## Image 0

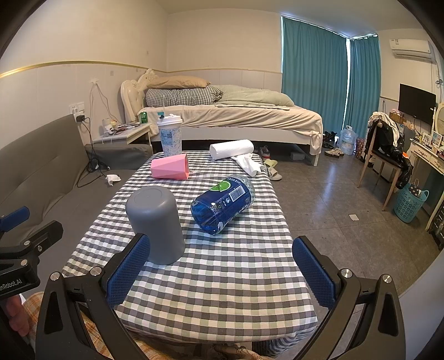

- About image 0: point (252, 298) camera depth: 18 cm.
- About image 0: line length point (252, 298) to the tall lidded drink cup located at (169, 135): 49 cm.
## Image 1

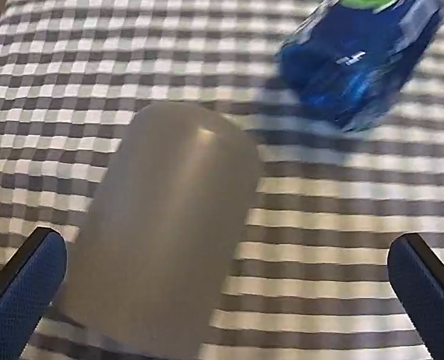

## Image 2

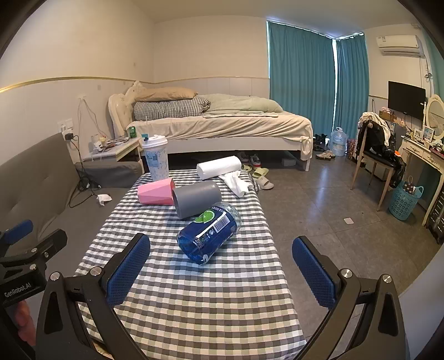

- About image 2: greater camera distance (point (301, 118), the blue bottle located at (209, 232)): Point (301, 118).
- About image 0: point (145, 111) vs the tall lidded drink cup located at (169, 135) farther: Point (145, 111).
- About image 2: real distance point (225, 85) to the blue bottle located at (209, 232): 307 cm.
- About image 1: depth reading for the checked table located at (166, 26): 25 cm.
